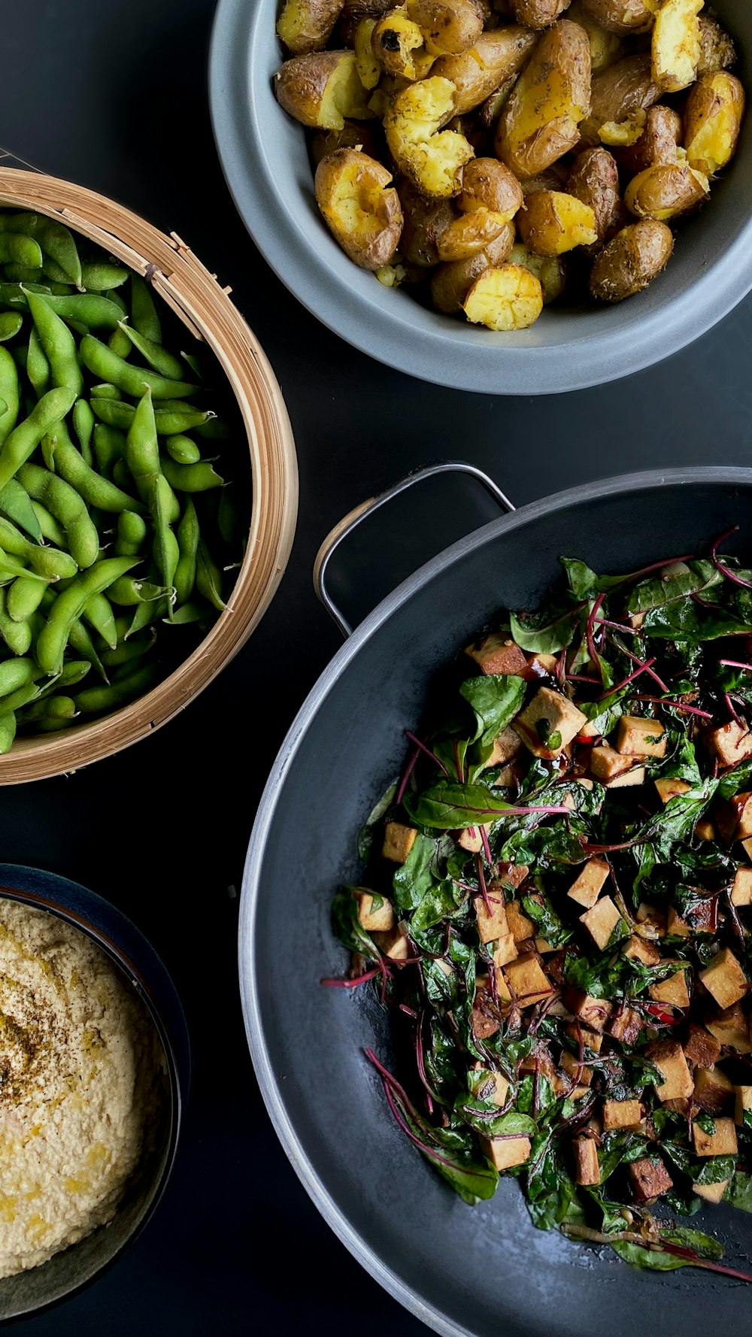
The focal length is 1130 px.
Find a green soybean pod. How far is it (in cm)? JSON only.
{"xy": [75, 608], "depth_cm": 45.9}
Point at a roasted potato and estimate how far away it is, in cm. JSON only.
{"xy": [546, 102], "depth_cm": 41.9}
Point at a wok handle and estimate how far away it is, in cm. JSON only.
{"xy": [375, 505], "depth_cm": 43.6}
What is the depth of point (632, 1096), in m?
0.46
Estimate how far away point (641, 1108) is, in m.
0.46
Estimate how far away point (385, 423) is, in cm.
50.6
